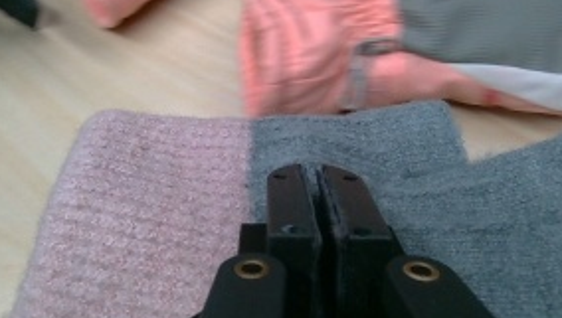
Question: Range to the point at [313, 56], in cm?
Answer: 16.4 cm

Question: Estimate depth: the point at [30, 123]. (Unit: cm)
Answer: 22.1 cm

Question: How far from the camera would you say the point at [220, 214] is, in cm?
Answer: 14.1 cm

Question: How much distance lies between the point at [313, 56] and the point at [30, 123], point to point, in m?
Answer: 0.156 m

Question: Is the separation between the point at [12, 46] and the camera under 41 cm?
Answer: yes

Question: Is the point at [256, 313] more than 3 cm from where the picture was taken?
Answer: yes

